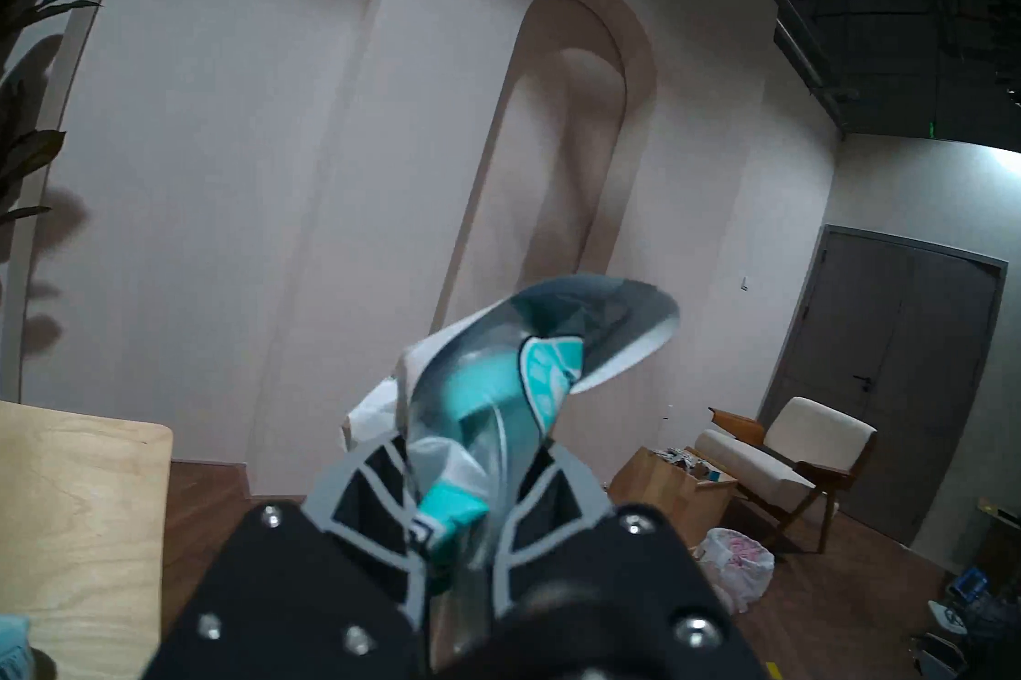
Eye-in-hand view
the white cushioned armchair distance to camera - 2251 mm
